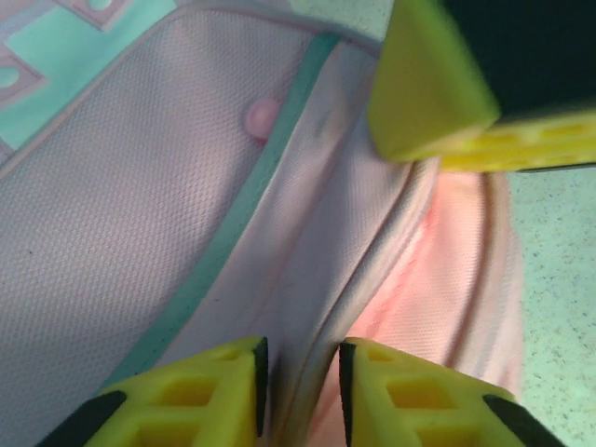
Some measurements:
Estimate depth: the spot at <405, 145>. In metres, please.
0.089 metres
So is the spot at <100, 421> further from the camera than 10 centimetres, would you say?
no
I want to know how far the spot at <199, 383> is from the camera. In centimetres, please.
7.1 centimetres
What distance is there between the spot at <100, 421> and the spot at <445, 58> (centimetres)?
8.2 centimetres
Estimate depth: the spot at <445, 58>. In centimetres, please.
6.2 centimetres
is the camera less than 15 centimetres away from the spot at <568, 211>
no
